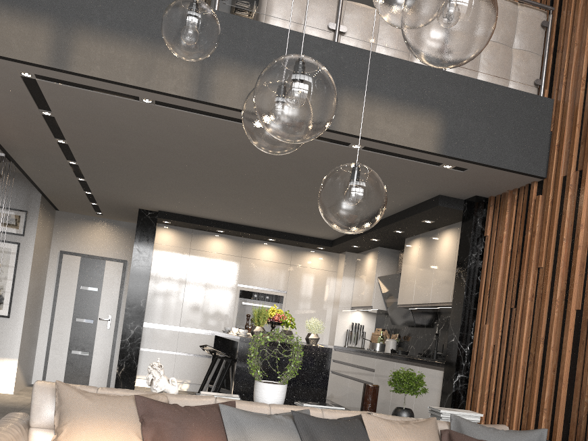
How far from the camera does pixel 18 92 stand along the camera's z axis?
4328 millimetres

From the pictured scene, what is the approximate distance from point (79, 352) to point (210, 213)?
3.23 meters

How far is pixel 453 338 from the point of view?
5.10 meters

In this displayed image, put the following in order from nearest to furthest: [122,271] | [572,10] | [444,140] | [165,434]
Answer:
[165,434], [444,140], [572,10], [122,271]

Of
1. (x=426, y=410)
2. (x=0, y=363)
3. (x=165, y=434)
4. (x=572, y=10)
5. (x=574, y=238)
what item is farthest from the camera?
(x=0, y=363)

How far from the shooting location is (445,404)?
16.4 feet

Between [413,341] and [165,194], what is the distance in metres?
3.50

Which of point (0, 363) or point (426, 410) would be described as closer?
point (426, 410)

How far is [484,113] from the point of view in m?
4.46

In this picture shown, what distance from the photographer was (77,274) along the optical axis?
9.10 metres

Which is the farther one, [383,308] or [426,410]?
[383,308]

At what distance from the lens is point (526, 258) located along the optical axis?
451 centimetres

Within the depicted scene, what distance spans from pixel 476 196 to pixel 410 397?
81.7 inches

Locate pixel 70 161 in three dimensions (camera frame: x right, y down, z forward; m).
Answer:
(-2.19, -0.56, 6.06)

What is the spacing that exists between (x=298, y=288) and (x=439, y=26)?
293 inches

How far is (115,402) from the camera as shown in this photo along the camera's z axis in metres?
2.96

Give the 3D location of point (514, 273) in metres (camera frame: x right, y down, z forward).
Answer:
(1.75, 0.42, 4.65)

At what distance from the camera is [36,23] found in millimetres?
3822

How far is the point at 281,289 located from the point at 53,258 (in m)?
3.50

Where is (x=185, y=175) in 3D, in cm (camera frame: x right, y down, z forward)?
(-107, -42, 599)

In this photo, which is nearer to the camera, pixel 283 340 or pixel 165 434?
pixel 165 434

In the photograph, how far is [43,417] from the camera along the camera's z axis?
9.87ft

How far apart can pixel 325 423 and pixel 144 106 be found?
97.6 inches
